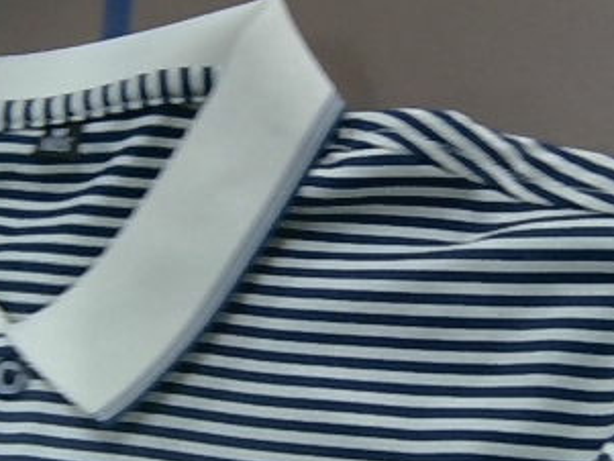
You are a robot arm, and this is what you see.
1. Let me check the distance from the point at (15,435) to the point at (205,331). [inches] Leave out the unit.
2.5
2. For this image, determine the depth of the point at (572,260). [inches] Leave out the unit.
9.6
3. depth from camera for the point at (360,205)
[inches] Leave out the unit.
10.5
